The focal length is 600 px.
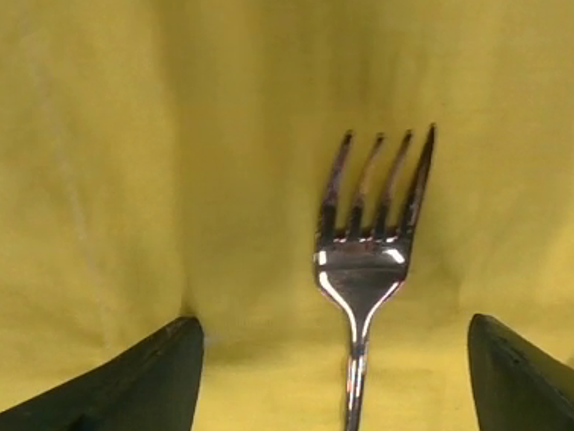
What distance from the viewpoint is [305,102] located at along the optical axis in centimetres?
11.9

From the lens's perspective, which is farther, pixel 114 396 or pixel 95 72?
pixel 95 72

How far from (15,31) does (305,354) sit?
0.098 m

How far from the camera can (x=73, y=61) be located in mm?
114

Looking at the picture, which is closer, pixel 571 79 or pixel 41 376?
pixel 571 79

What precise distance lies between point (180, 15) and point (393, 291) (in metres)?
0.079

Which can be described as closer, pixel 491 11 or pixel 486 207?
pixel 491 11

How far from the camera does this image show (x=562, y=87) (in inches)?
4.72

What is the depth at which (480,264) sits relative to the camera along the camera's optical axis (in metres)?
0.143

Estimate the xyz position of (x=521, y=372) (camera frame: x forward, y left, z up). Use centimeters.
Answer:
(10.2, -4.2, -2.8)

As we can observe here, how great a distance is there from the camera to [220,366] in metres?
0.157

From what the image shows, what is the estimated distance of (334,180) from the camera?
0.422 feet

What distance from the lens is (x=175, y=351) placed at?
128 millimetres

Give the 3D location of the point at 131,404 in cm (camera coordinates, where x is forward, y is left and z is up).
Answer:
(10.1, 2.6, -3.2)

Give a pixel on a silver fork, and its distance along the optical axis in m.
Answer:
(360, 329), 0.151 m

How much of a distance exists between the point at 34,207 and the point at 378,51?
0.257 feet

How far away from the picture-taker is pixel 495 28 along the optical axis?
0.113m

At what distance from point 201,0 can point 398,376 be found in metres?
0.109

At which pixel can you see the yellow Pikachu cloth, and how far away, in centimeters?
[63,116], 11.9 centimeters
